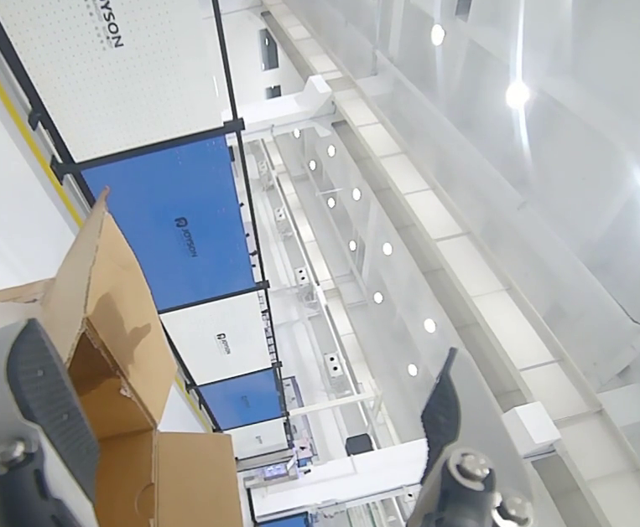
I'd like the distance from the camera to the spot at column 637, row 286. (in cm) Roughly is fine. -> Around 448cm
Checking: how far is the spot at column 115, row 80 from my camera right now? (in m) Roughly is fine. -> Around 2.14m
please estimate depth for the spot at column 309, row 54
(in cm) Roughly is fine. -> Around 812cm
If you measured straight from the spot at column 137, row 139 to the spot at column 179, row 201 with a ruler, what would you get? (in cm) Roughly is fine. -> Around 49cm
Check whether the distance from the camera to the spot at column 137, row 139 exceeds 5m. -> No
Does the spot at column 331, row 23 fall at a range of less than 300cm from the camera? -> No
